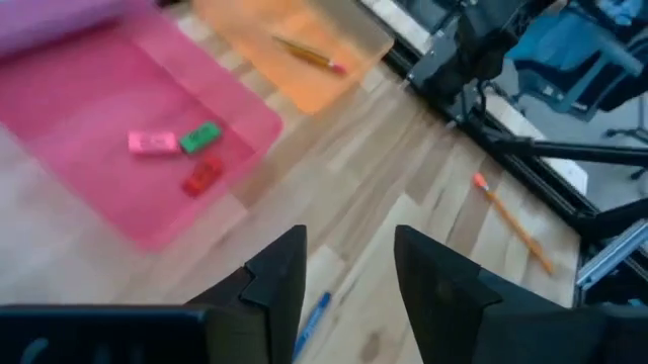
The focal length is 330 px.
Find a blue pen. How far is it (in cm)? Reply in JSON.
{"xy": [318, 312], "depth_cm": 34.2}
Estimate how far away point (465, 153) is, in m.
0.558
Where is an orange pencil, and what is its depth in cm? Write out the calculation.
Position in the image: (300, 51)
Edges: (274, 40), (345, 70)
Size in pixels = √((345 - 274)² + (70 - 40)²) = 77 px
Physical size ≈ 11.8 cm
Distance = focal length · physical size / size in pixels = 330 · 11.8 / 77 = 50.6 cm
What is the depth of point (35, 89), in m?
0.330
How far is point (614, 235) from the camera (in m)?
0.541
